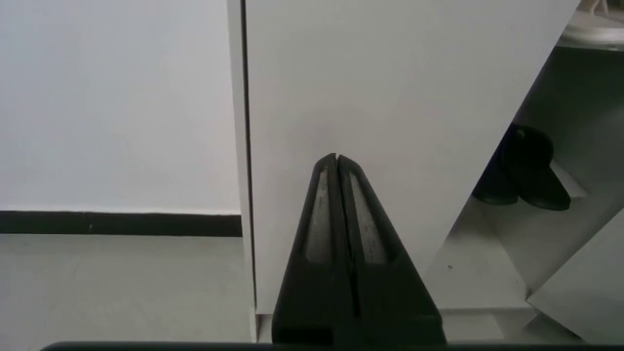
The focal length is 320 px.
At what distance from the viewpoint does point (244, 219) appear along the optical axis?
0.34 metres

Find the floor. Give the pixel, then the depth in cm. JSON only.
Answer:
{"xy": [116, 283], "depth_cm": 67.4}

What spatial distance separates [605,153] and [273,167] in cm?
48.3

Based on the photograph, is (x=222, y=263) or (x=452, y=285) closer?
(x=452, y=285)

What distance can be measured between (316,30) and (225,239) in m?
0.64

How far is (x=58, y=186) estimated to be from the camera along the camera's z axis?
665 mm

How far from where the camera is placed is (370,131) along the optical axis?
281mm

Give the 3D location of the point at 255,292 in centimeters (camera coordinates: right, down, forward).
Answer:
(-7.5, 15.5, 43.9)

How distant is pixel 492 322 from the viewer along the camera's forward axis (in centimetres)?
67.1

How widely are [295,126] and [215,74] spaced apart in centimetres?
32.3

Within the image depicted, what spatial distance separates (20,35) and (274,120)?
488 mm

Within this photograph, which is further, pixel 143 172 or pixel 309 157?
pixel 143 172

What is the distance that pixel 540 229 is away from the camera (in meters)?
0.56

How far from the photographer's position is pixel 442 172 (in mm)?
325

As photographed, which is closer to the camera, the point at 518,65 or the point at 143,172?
the point at 518,65

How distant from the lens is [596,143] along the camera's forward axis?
467 millimetres

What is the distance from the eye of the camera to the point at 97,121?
0.57 meters

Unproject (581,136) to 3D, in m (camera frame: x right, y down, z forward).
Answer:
(0.421, -0.067, 0.491)
